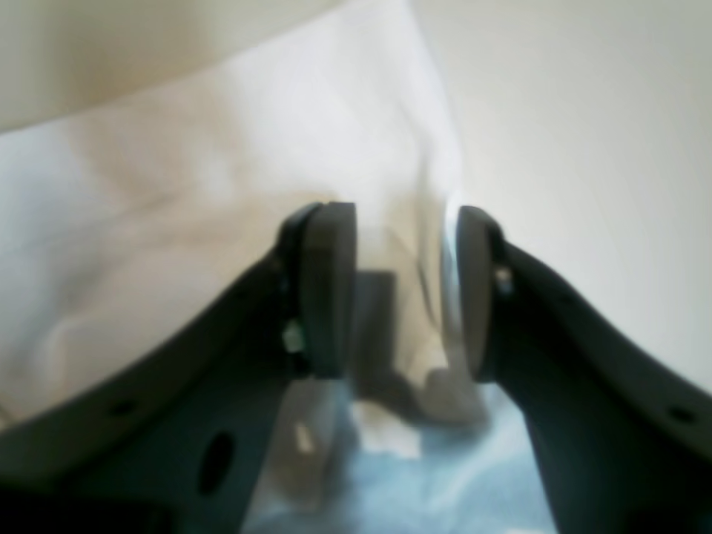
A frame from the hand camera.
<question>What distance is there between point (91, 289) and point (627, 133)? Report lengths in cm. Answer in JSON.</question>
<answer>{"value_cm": 17.9}</answer>
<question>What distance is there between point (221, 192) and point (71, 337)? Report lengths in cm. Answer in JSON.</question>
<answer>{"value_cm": 6.2}</answer>
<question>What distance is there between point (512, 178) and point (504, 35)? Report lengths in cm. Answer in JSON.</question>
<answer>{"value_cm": 4.6}</answer>
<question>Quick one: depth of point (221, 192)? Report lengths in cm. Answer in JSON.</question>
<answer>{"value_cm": 13.5}</answer>
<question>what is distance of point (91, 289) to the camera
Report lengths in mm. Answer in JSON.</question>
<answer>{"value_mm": 139}</answer>
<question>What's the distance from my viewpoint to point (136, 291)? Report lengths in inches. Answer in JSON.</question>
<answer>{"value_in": 5.4}</answer>
